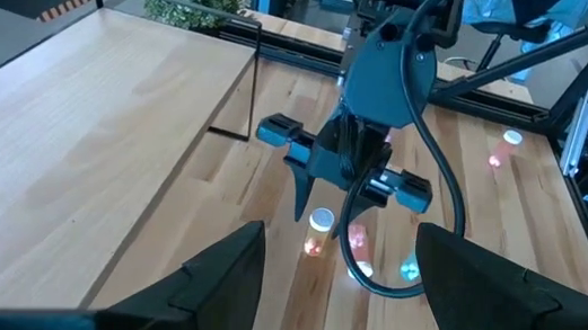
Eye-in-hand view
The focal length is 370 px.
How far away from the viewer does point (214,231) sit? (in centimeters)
Along the camera's viewing axis, point (214,231) is 43.0cm out.
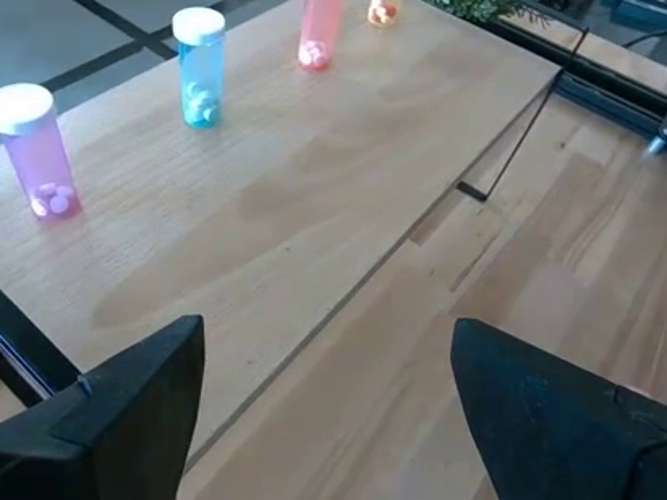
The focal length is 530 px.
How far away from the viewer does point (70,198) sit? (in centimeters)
Along the camera's viewing axis, point (70,198) is 24.6cm out.
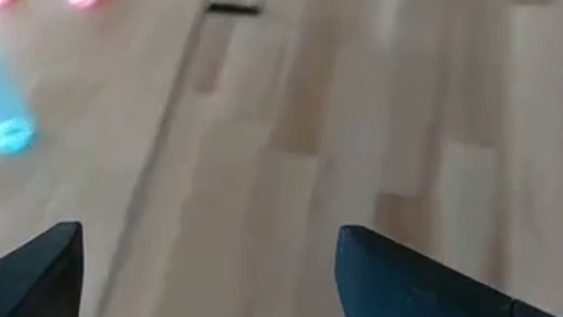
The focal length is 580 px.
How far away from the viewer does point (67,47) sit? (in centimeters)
Along the camera's viewing axis, point (67,47) is 32.0cm out.
